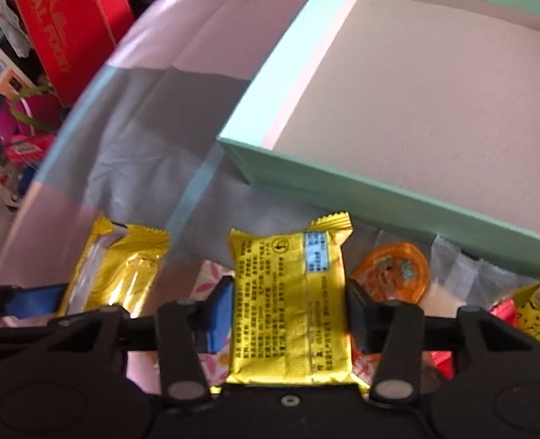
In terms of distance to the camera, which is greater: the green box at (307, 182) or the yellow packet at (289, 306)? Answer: The green box
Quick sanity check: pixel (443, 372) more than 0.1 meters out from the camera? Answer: Yes
